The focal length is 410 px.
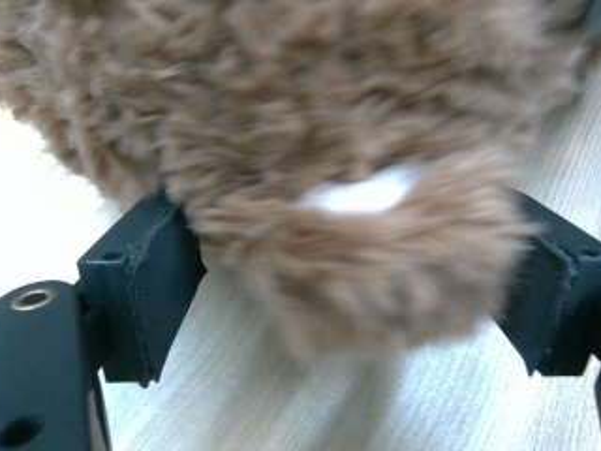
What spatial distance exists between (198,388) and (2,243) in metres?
0.084

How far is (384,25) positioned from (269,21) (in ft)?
0.065

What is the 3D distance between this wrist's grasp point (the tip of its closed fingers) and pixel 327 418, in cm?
6.1

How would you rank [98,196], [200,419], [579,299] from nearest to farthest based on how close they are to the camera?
1. [579,299]
2. [200,419]
3. [98,196]

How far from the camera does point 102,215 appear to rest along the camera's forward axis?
0.473 ft

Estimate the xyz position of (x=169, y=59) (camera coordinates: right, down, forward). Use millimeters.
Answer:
(-24, -30, 74)

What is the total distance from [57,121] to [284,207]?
60 millimetres

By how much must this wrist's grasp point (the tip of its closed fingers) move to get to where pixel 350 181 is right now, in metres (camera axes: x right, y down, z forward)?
(0.002, -0.004, -0.032)

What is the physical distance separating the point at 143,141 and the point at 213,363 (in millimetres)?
70

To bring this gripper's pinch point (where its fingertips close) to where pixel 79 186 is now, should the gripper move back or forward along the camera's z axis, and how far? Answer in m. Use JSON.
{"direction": "forward", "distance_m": 0.042}

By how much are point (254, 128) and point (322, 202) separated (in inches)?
0.72

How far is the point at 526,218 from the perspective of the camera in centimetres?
8.0

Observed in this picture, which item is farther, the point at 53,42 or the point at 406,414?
the point at 406,414

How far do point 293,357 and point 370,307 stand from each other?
2.33 inches

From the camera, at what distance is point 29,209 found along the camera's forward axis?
0.145 metres

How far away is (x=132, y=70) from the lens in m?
0.077

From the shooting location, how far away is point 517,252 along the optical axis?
2.98 inches

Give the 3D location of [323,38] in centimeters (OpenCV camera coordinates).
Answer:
(0.4, -3.2, 6.9)

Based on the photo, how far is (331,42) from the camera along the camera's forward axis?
0.069 meters

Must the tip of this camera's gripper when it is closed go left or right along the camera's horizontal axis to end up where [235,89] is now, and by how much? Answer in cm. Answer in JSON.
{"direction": "left", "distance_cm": 1.8}

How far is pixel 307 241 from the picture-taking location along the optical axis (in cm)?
7.5

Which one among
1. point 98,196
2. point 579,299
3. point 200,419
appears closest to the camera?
point 579,299

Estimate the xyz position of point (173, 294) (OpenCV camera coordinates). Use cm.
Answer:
(-2.7, 1.5, 8.8)

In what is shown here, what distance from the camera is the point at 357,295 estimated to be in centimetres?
7.3

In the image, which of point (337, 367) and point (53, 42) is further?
point (337, 367)

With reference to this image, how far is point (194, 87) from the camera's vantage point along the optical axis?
0.075 metres

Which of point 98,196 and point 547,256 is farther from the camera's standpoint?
point 98,196
